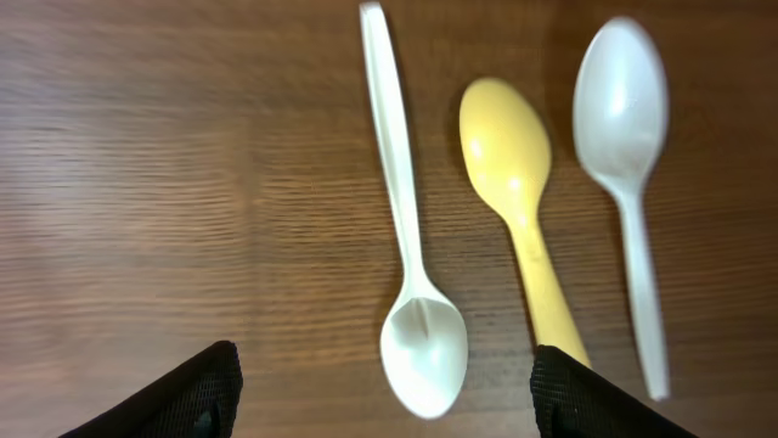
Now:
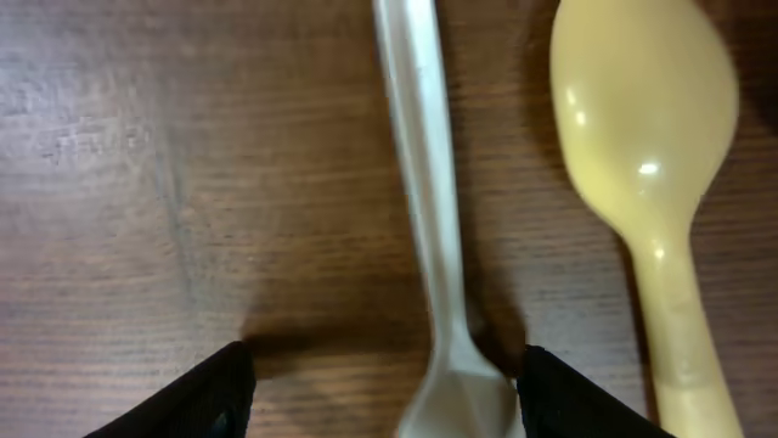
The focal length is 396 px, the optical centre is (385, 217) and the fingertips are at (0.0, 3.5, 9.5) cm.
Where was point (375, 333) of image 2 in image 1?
[366, 276]
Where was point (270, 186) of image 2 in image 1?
[308, 186]
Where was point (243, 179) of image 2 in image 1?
[293, 182]
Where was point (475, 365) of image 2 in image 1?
[427, 293]
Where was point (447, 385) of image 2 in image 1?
[411, 304]
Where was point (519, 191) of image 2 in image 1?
[448, 192]
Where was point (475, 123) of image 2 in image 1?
[424, 155]
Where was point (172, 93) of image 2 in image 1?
[255, 134]
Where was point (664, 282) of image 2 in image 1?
[526, 245]
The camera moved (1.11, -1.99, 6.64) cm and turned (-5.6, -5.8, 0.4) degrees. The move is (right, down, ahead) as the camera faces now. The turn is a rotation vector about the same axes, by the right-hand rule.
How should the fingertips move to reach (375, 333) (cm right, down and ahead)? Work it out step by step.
Same point in image 1: (366, 276)
Lens distortion: small
With the camera's turn undone = (366, 276) rotated by (5.6, 5.8, -0.4) degrees = (406, 237)
Shift in y = 237 - 333 = -96 px
Pixels from centre = 237 - 217 = 20 px
Depth = (focal length * move down - pixels from centre * move ahead) / shift = (396 * (-1.99) - 20 * 6.64) / (-96) = (-788.04 - 132.8) / (-96) = -920.84 / (-96) = 9.6 cm
Right of the camera = (x - centre x) * depth / focal length = (375 - 385) * 9.6 / 396 = -0.2 cm
Down from the camera = (y - centre y) * depth / focal length = (333 - 217) * 9.6 / 396 = 2.8 cm
From the fingertips = (right, down, depth) - fingertips = (-0.2, 2.8, 9.6) - (0.0, 3.5, 9.5) = (-0.2, -0.7, 0.1) cm
Is that point where the fingertips would close? yes
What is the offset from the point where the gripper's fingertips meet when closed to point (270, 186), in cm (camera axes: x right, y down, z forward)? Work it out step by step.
Same point in image 1: (308, 186)
Lens distortion: small
With the camera's turn undone = (308, 186) rotated by (5.6, 5.8, -0.4) degrees = (348, 148)
Shift in x = 348 - 270 = 78 px
Pixels from centre = 348 - 385 = -37 px
Depth = (focal length * move right - pixels from centre * move ahead) / shift = (396 * 1.11 - (-37) * 6.64) / 78 = (439.56 - (-245.68)) / 78 = 685.24 / 78 = 8.8 cm
Right of the camera = (x - centre x) * depth / focal length = (270 - 385) * 8.8 / 396 = -2.6 cm
Down from the camera = (y - centre y) * depth / focal length = (186 - 217) * 8.8 / 396 = -0.7 cm
From the fingertips = (right, down, depth) - fingertips = (-2.6, -0.7, 8.8) - (0.0, 3.5, 9.5) = (-2.6, -4.2, -0.7) cm
Is that point where the fingertips would close? no
